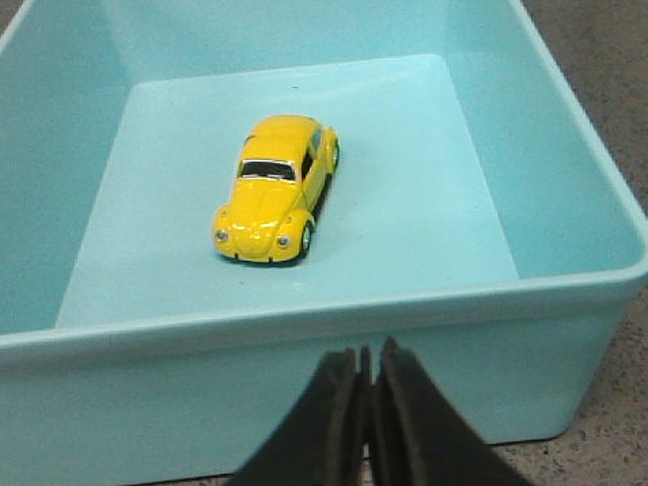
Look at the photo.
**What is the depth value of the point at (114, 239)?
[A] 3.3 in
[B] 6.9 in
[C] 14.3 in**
[C]

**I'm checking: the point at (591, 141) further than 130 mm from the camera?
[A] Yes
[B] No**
[A]

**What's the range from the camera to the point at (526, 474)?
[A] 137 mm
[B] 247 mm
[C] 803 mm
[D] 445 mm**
[B]

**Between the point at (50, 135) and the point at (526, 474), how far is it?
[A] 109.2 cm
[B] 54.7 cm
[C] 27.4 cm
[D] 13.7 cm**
[C]

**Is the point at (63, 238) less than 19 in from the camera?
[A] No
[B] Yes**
[B]

